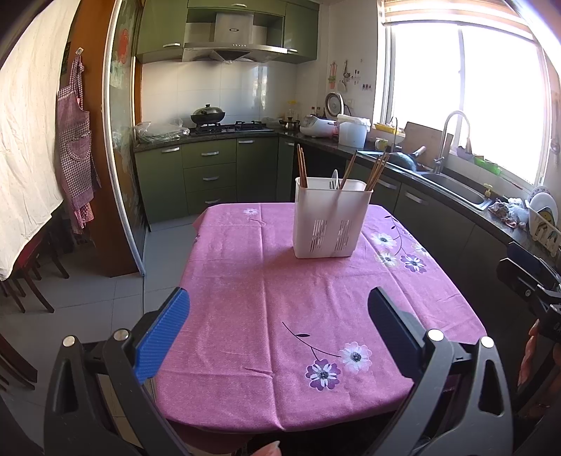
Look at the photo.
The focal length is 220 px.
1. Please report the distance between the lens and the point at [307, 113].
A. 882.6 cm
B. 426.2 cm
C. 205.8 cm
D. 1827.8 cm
C
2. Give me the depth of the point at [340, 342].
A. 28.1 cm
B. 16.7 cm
A
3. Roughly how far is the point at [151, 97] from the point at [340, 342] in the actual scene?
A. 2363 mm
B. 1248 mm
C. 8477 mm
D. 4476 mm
A
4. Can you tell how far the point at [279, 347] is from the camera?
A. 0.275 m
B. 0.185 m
A
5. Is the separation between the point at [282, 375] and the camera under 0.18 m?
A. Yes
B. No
B
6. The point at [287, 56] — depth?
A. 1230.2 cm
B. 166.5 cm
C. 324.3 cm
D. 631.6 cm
B
